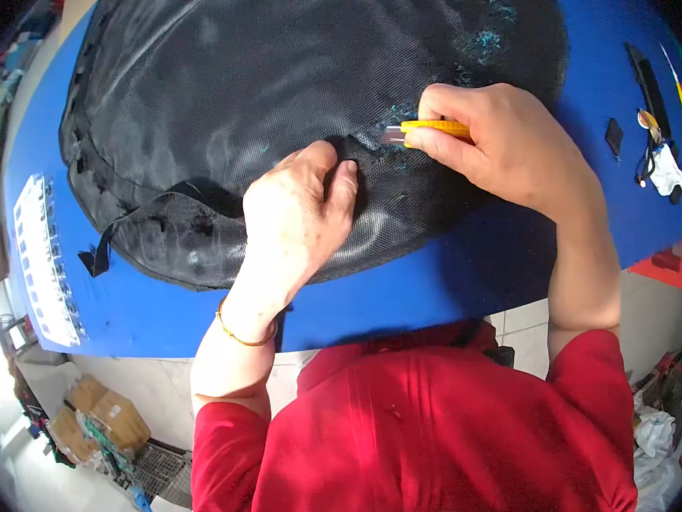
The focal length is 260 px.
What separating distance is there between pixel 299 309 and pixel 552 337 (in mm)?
319

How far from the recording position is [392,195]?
0.238 m

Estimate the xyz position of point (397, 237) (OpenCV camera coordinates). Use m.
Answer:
(0.054, -0.018, 0.250)

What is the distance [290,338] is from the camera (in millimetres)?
299

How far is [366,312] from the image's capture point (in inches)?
10.97

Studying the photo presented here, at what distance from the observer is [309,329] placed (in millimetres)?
293

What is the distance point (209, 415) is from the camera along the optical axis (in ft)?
0.762

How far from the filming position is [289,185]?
0.177 m

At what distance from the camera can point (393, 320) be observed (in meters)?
0.279

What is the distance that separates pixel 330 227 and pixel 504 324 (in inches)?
43.79

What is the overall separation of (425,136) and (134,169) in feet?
1.191

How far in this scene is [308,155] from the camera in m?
0.190

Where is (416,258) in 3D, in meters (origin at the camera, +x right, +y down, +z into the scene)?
(0.075, 0.003, 0.255)

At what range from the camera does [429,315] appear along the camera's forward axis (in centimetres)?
27.3

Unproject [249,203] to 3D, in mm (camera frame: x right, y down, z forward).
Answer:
(-76, -44, 208)
